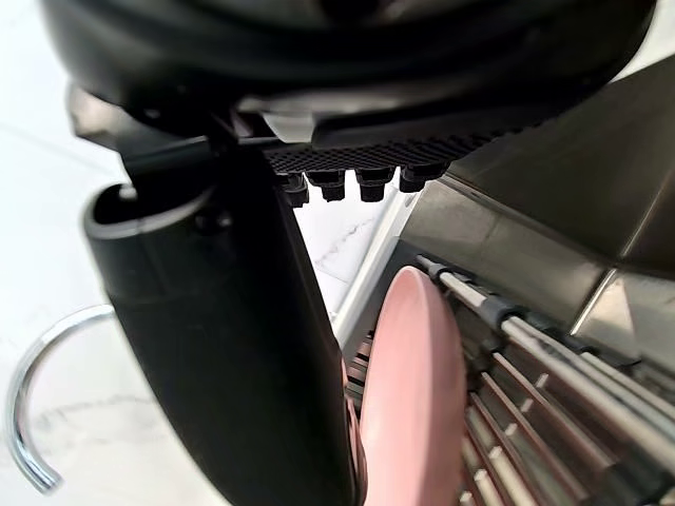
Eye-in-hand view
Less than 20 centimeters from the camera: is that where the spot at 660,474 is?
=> yes
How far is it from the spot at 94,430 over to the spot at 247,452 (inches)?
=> approx 23.4 inches
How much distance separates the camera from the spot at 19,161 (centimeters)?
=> It's 41.2 centimeters away.
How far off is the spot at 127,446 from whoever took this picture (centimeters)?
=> It's 48.3 centimeters away.
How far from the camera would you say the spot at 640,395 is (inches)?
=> Looks like 3.4 inches.
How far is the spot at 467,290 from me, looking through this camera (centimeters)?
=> Close to 18.8 centimeters.
